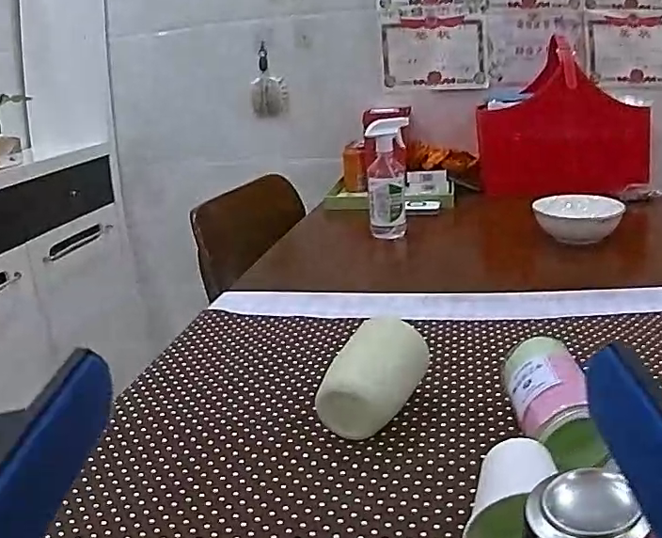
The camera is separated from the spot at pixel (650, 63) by 1.3 meters.
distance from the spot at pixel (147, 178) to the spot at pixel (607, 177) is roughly 1.3 meters
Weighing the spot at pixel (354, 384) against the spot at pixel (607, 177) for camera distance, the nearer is the spot at pixel (354, 384).
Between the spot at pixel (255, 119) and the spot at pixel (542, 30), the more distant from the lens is the spot at pixel (255, 119).
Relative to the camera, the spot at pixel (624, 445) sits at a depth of 0.1 meters.
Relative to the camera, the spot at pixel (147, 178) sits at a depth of 1.7 meters.
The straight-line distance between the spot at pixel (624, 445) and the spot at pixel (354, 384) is 0.4 meters.
